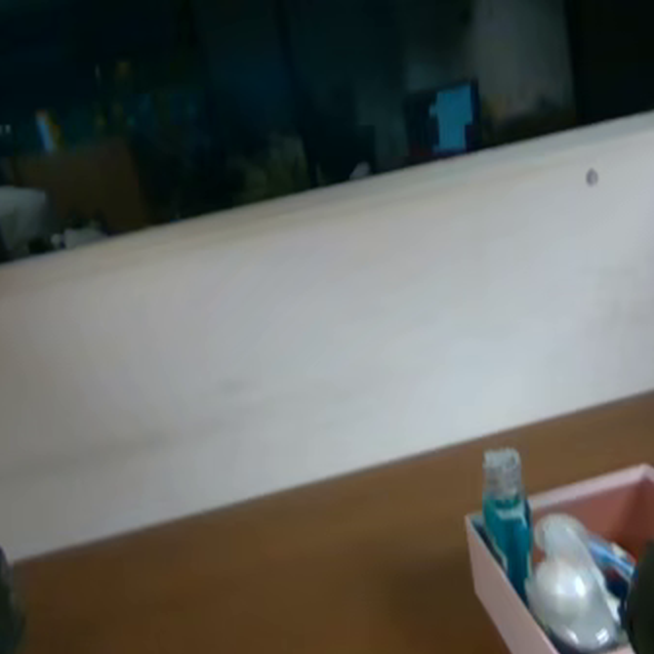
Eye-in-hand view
Let me know the length of the bottle at pixel column 571, row 612. Give it in m. Digits only. 0.092
how wide is the bottle at pixel column 571, row 612, more than 0.1 m? (Y/N) N
